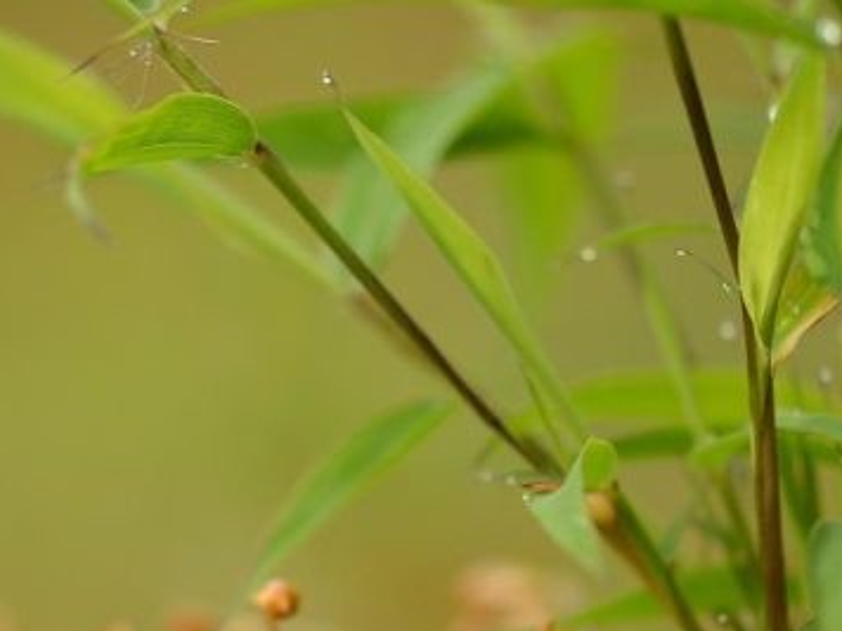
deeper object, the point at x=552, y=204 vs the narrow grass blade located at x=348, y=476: point at x=552, y=204
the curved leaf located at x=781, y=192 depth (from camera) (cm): 10.4
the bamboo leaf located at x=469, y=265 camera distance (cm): 11.4
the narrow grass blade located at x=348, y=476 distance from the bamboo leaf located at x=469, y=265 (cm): 1.5
